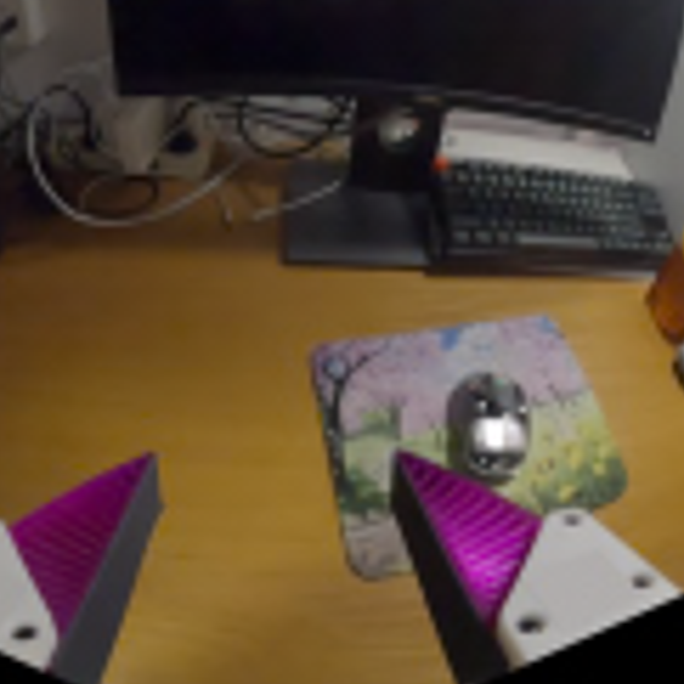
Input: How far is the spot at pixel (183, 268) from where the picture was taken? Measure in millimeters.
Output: It's roughly 493 mm from the lens.
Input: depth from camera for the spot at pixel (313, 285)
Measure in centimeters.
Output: Approximately 50 cm.
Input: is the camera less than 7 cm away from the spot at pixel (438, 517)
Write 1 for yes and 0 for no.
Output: 0
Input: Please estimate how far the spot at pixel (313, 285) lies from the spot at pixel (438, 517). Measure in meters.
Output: About 0.40 m.
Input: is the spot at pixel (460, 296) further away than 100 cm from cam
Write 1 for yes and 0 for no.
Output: 0
